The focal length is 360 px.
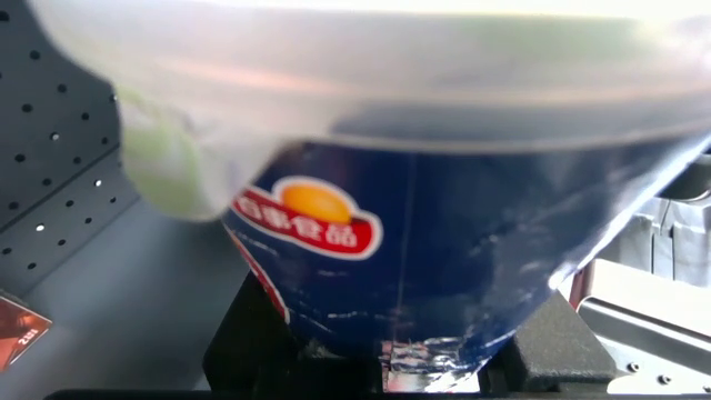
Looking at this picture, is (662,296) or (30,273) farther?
(662,296)

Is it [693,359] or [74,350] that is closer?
[74,350]

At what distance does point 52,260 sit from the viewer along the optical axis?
11.35 inches

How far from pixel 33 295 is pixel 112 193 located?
9.4 cm

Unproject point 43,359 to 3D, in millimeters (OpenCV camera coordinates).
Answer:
(-215, 107, 250)

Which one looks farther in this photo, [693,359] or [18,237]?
[693,359]

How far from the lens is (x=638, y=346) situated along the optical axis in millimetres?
366

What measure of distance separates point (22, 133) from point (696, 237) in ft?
2.091

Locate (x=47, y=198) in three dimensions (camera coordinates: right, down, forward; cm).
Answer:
(-22.8, -0.5, 26.8)

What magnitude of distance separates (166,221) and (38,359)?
12.7 cm

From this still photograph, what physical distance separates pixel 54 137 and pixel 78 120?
1.9cm

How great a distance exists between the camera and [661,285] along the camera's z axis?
1.240 ft

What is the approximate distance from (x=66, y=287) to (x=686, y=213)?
639 millimetres

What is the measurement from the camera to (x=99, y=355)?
0.251 meters

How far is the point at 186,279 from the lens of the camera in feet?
0.937

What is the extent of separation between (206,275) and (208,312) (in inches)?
1.26

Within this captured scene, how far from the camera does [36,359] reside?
0.250 meters

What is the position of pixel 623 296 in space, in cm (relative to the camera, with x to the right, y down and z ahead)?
(27.9, 9.4, 37.5)

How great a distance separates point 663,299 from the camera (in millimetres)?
369

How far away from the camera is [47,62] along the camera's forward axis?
0.236 meters

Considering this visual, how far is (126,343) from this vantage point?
25.5 cm
